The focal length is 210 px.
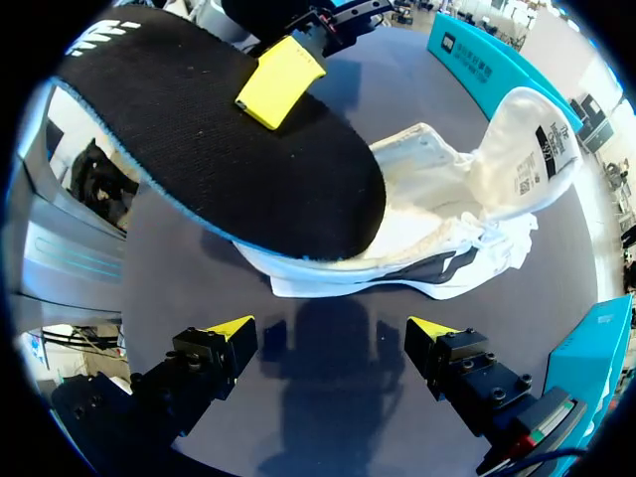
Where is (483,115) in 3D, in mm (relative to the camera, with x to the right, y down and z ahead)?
(291, -247, 265)

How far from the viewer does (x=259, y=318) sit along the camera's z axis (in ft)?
0.601

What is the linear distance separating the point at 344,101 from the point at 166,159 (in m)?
0.293

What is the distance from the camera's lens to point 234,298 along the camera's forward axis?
0.617 feet

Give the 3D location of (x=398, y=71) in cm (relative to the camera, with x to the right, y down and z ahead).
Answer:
(13.4, -34.6, 29.5)

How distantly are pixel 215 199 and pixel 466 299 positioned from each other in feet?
0.758

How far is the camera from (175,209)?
217mm

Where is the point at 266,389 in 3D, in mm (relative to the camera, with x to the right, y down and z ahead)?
(-64, 143, 163)

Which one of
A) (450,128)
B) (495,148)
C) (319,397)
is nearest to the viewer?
(495,148)

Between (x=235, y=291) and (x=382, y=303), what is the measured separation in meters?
0.144

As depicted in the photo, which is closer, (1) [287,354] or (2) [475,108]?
(1) [287,354]

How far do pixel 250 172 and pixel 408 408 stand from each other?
0.782ft

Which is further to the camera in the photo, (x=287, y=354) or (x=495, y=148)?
(x=287, y=354)

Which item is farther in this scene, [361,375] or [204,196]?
[361,375]

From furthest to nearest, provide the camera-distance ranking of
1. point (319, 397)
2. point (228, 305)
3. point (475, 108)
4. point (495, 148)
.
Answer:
point (475, 108), point (228, 305), point (319, 397), point (495, 148)

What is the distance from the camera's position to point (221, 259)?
0.652 ft

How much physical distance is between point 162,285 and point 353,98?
37.0 centimetres

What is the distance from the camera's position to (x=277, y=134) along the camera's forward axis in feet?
0.241

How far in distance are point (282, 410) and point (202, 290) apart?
15.2 cm

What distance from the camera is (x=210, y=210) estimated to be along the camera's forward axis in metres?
0.058

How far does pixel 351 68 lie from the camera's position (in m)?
0.294

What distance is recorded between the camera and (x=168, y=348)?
0.557ft

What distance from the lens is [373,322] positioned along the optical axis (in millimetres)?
181
